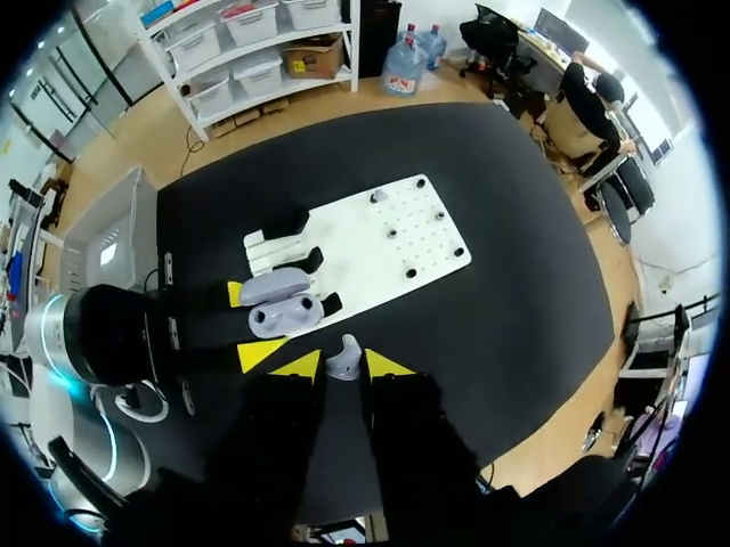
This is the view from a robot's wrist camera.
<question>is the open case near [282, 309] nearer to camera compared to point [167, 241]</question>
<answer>yes</answer>
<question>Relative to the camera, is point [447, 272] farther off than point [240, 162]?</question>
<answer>no</answer>
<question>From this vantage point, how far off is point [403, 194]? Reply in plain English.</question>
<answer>About 34.6 centimeters.</answer>
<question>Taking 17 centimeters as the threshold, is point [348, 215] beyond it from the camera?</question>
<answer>yes</answer>
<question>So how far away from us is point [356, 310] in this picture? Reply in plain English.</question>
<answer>Looks like 30.2 centimeters.</answer>
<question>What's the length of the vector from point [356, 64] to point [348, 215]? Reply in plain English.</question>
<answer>My estimate is 154.9 centimeters.</answer>
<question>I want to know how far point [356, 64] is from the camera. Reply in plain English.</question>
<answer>Its depth is about 120.1 centimeters.</answer>
